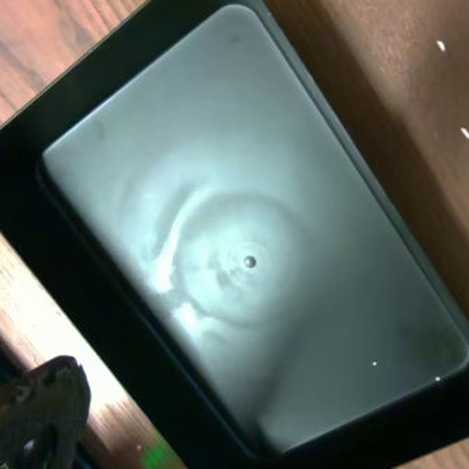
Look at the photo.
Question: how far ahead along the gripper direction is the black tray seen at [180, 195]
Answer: roughly 178 mm

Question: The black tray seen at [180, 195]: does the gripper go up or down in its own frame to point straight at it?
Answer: down

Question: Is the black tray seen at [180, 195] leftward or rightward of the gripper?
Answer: left

